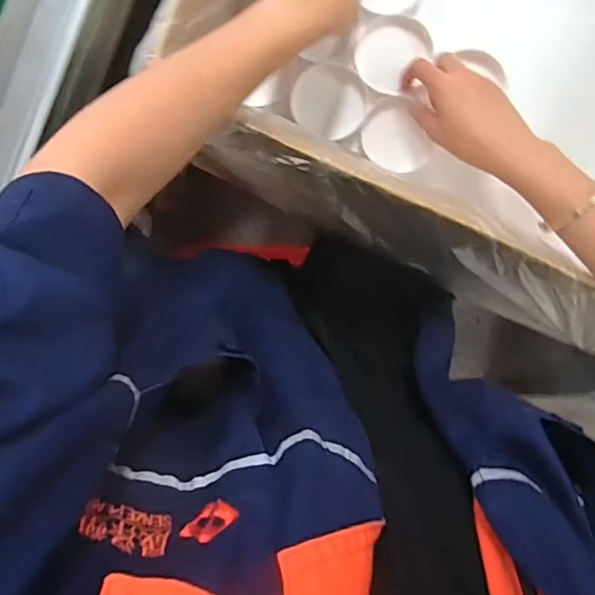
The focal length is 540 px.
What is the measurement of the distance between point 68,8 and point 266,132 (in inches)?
6.80

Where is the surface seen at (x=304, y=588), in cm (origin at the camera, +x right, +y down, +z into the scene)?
(0.2, 9.7, 20.7)

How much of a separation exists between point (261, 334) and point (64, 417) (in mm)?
174

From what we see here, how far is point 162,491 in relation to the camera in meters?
0.273

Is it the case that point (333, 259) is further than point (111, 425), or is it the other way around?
point (333, 259)

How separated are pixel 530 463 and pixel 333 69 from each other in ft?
1.288

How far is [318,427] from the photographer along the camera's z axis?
0.979 feet

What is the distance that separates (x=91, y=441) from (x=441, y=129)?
390 mm

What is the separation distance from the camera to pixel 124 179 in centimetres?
30.4

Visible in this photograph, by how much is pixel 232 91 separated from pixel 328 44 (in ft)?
0.695

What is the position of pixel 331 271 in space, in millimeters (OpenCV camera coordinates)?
(36, -34, 595)

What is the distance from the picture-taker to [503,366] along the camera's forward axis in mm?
1182

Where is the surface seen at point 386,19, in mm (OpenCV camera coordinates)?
(87, -274, 492)

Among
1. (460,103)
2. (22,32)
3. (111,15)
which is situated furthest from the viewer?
(460,103)

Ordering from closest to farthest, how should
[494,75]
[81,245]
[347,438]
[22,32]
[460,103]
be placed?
1. [81,245]
2. [347,438]
3. [22,32]
4. [460,103]
5. [494,75]

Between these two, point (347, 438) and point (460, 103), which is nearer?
point (347, 438)

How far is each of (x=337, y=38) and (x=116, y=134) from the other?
305 mm

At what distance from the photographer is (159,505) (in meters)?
0.265

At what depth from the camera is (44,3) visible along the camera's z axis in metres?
0.350

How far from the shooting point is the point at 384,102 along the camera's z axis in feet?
1.732

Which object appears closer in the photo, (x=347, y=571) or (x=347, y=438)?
(x=347, y=571)

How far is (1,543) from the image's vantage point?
0.175 metres

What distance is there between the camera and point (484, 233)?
397 millimetres
